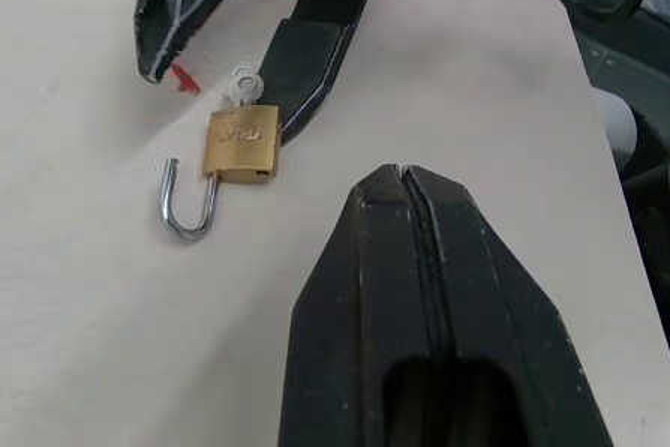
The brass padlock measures 0.9 inches across.
